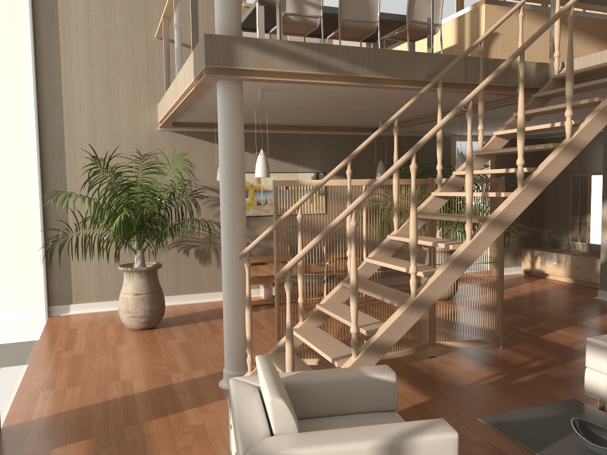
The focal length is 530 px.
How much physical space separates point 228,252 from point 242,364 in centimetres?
90

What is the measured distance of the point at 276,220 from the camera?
14.5 feet

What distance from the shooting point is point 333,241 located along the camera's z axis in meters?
8.11

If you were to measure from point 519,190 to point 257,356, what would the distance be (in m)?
2.14

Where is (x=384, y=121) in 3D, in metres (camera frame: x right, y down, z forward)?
(1.13, -1.48, 7.46)

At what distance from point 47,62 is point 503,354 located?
6193mm

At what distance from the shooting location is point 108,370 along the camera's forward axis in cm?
469

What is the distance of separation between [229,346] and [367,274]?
48.9 inches

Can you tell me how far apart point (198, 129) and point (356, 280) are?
4.72 metres

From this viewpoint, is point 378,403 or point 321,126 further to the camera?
point 321,126

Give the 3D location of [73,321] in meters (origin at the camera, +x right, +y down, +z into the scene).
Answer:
(-2.79, 1.14, 6.45)

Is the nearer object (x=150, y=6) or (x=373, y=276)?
(x=150, y=6)

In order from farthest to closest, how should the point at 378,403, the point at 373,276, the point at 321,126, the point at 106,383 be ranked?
the point at 373,276, the point at 321,126, the point at 106,383, the point at 378,403

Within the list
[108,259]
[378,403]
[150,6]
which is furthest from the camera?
[150,6]

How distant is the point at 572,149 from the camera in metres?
3.73

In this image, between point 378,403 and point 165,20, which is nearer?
point 378,403

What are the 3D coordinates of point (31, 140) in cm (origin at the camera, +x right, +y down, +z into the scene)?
(-303, -97, 593)

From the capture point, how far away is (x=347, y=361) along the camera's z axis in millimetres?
3275

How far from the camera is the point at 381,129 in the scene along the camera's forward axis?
4243 mm

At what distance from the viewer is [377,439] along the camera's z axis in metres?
2.11

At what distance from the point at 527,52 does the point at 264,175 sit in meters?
3.55

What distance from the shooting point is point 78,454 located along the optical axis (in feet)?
10.5

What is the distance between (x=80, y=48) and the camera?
670cm
